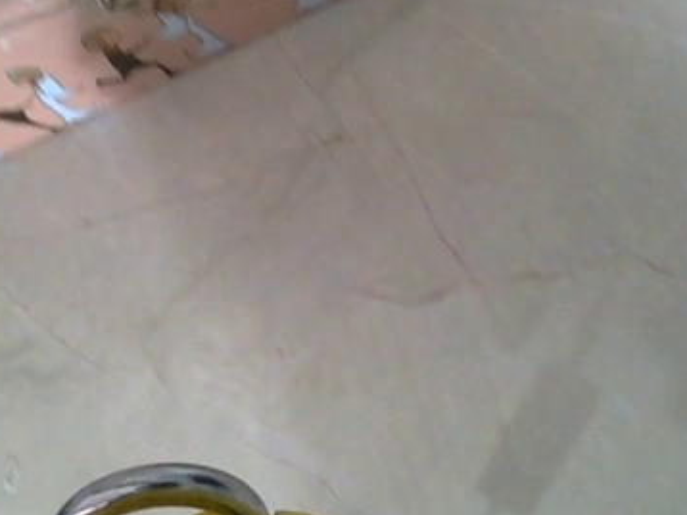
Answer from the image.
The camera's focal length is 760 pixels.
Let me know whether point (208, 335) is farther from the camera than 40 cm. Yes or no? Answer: No.
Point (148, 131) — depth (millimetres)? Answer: ~250 mm.
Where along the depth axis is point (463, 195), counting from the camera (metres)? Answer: ~0.199 m.
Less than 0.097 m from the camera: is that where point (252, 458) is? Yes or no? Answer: No.
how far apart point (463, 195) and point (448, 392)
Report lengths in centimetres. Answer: ~5.0 cm.
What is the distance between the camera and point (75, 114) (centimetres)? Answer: ~26.2 cm.
